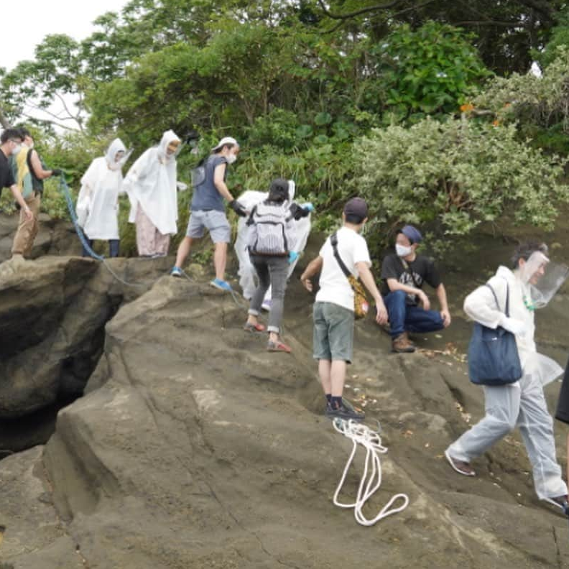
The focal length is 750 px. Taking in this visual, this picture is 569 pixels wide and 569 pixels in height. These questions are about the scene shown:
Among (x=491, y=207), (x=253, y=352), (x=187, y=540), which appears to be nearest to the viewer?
(x=187, y=540)

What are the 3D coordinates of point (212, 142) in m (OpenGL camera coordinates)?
(-1.10, 2.16, -11.45)

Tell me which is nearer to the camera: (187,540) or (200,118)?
(187,540)

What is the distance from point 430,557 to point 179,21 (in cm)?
1369

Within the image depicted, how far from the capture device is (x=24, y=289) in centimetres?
906

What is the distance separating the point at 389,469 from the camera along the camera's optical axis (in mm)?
5313

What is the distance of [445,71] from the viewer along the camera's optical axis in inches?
434

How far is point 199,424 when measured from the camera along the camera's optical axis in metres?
5.81

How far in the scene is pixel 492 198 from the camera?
8815 mm

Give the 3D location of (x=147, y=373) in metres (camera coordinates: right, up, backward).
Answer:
(-1.21, -0.78, -6.65)

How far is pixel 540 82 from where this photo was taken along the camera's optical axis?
9962mm

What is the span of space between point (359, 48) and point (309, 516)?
8674 mm

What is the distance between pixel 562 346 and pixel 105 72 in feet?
56.9

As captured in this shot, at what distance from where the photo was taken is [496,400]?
18.8ft

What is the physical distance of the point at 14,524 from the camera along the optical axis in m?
5.62

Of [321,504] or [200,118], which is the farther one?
[200,118]

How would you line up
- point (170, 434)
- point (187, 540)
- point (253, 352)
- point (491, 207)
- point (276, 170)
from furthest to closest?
point (276, 170), point (491, 207), point (253, 352), point (170, 434), point (187, 540)

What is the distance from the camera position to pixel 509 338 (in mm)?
5695

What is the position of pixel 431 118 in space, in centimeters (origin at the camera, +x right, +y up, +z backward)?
(202, 227, -1034)

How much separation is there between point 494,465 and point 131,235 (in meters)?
6.83

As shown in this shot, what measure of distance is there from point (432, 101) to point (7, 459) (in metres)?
7.63

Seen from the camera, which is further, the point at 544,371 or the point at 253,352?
the point at 253,352

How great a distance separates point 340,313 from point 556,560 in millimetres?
2423
